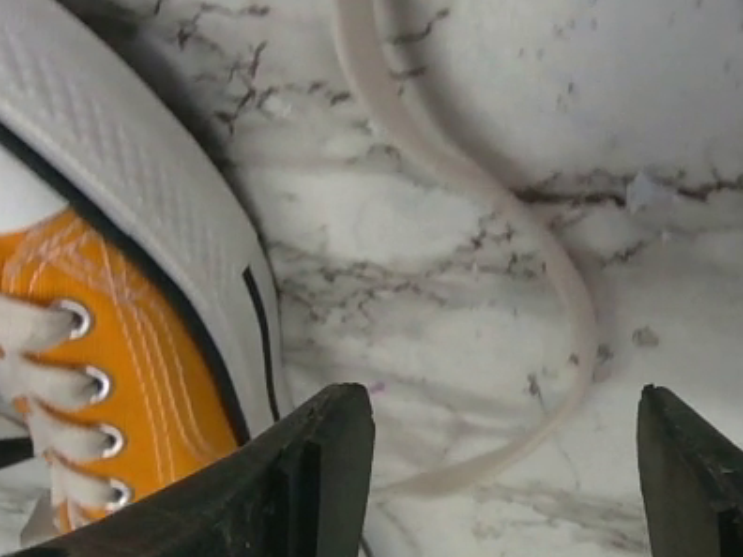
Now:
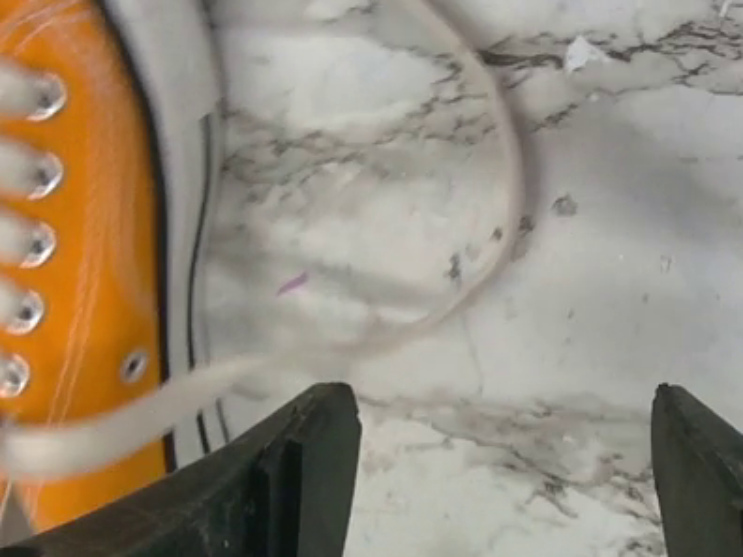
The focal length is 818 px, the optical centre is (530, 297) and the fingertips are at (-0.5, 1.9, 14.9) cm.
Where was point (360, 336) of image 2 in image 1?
[449, 435]
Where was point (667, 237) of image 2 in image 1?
out of view
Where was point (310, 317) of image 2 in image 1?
[394, 417]
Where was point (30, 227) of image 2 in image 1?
[95, 429]
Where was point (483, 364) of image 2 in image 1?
[577, 465]
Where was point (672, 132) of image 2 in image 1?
out of view
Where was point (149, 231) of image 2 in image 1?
[210, 394]
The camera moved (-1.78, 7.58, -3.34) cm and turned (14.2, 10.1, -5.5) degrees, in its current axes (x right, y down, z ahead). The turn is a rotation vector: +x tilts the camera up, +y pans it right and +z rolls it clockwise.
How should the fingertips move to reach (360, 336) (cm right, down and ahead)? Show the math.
Match in image 1: (449, 435)
Lens distortion: small
Without the rotation = (449, 435) rotated by (-14.2, -10.1, 5.5) degrees = (261, 650)
Parallax in y = 650 - 336 = 314 px
Pixels from centre = 650 - 297 = 353 px
Depth = (focal length * move down - pixels from centre * move ahead) / parallax = (818 * 7.58 - 353 * (-3.34)) / 314 = (6200.44 - (-1179.02)) / 314 = 7379.46 / 314 = 23.5 cm
Right of the camera = (x - centre x) * depth / focal length = (360 - 530) * 23.5 / 818 = -4.9 cm
Down from the camera = (y - centre y) * depth / focal length = (336 - 297) * 23.5 / 818 = 1.1 cm
Offset = (right, down, depth) - fingertips = (-4.9, 1.1, 23.5) - (-0.5, 1.9, 14.9) = (-4.4, -0.8, 8.6) cm
Is that point where the fingertips would close? no
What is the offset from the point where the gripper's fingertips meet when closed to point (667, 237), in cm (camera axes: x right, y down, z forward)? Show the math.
Match in image 1: out of view, so can't triangulate
Estimated depth ~ 20.2 cm
Right of the camera = (x - centre x) * depth / focal length = (667 - 530) * 20.2 / 818 = 3.4 cm
Down from the camera = (y - centre y) * depth / focal length = (237 - 297) * 20.2 / 818 = -1.5 cm
Offset = (right, down, depth) - fingertips = (3.4, -1.5, 20.2) - (-0.5, 1.9, 14.9) = (3.9, -3.4, 5.3) cm
Is that point where the fingertips would close? no
